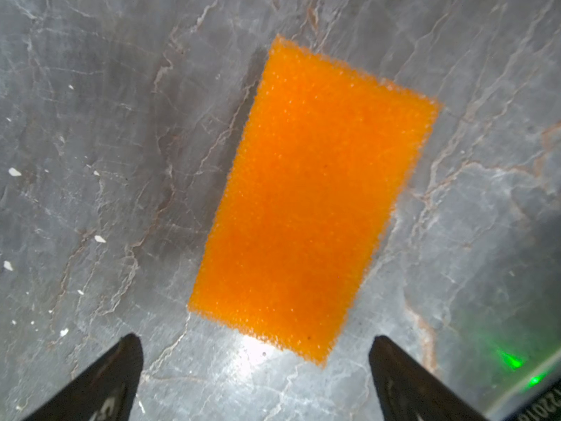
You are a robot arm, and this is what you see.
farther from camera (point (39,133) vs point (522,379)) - point (522,379)
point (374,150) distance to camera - 0.10m
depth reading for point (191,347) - 0.13m
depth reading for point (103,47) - 0.11m
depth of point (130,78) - 0.11m
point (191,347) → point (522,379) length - 0.17m
